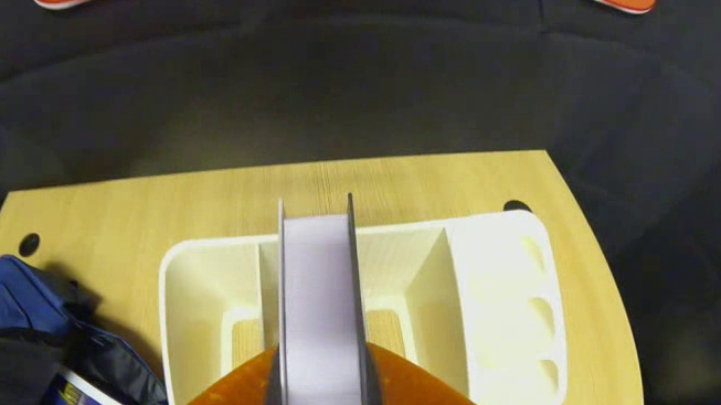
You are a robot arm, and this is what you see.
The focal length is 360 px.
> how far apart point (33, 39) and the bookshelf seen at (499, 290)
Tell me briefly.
Around 0.485 metres.
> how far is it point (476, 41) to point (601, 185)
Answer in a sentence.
The distance is about 0.564 metres.
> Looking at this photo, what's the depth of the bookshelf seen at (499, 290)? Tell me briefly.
Maybe 0.268 metres.
